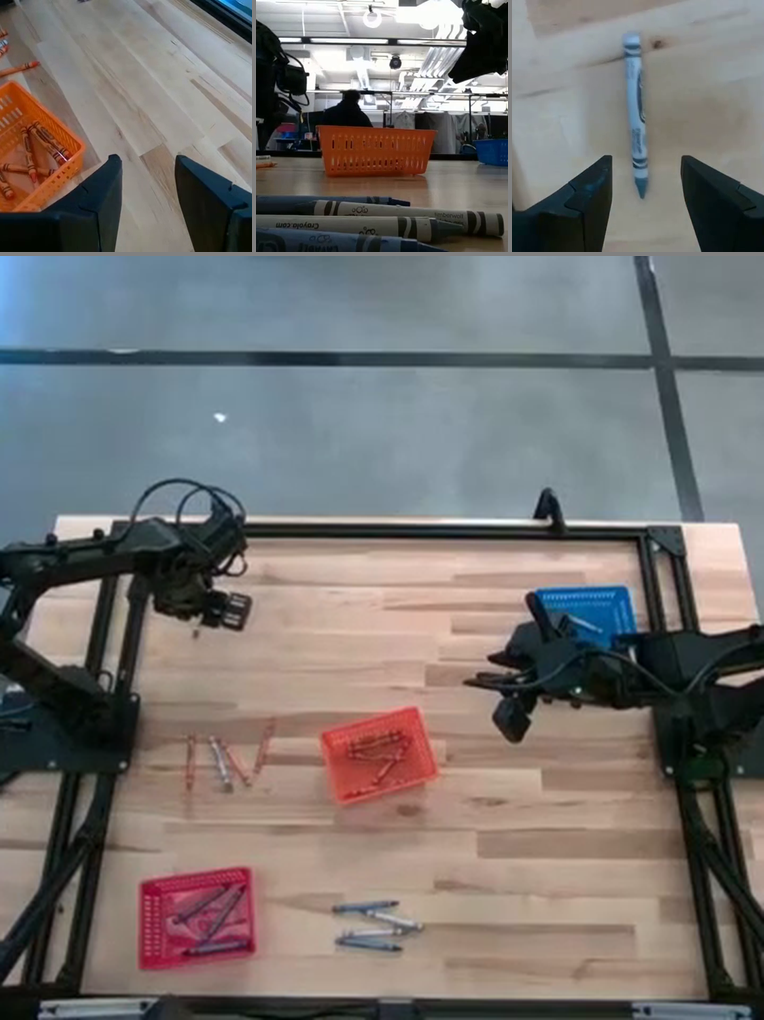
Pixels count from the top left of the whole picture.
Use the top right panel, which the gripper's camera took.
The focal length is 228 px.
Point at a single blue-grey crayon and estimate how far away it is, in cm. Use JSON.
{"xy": [636, 112], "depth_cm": 11.8}
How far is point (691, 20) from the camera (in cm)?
10.9
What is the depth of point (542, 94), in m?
0.129
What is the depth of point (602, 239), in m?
0.082
